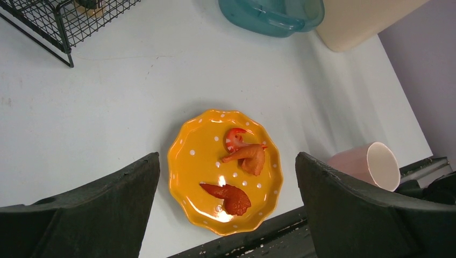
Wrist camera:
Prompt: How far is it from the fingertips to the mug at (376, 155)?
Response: 37.3 cm.

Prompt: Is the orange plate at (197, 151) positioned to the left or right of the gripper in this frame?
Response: Left.

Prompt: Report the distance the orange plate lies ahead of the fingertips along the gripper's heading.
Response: 12.6 cm.

